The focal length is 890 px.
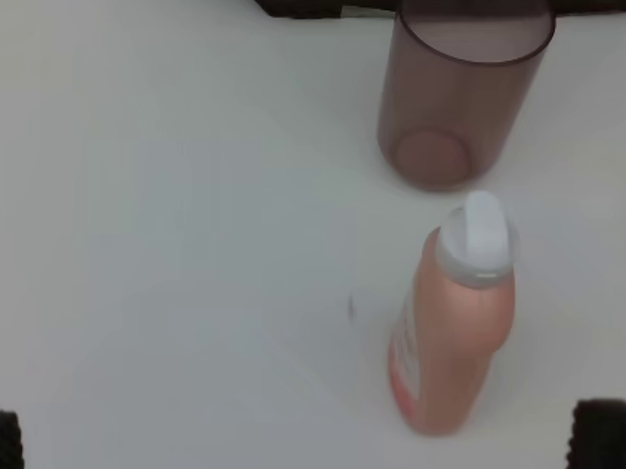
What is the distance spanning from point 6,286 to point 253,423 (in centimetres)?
13.5

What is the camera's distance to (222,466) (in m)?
0.38

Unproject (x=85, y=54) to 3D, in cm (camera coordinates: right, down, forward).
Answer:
(-12.9, -10.3, 50.4)

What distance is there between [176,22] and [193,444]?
256 mm

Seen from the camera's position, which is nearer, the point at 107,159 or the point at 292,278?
the point at 292,278

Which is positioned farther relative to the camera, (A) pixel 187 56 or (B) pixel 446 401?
(A) pixel 187 56

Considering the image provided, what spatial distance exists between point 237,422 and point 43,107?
208 mm

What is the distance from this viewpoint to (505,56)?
0.40 metres

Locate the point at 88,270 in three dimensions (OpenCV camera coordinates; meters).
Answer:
(-0.108, 0.017, 0.428)

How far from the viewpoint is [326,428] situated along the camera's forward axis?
39.5cm

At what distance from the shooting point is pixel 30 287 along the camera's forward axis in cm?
42.0

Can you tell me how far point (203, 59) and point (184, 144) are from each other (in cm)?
6.2

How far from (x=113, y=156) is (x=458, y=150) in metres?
0.18

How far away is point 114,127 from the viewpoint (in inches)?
18.77

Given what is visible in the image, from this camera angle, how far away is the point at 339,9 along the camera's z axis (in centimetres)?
52.7

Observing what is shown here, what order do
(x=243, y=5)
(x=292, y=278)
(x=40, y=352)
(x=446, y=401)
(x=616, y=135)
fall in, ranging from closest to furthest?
(x=446, y=401) → (x=40, y=352) → (x=292, y=278) → (x=616, y=135) → (x=243, y=5)

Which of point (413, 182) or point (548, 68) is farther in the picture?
point (548, 68)

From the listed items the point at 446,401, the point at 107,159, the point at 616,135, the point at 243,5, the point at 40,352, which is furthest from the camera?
the point at 243,5

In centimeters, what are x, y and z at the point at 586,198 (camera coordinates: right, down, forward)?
(14.2, -1.9, 47.6)

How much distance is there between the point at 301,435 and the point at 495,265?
13.9cm

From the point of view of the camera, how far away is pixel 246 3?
0.54 m

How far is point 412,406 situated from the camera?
1.231 ft

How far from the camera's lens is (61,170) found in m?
0.46
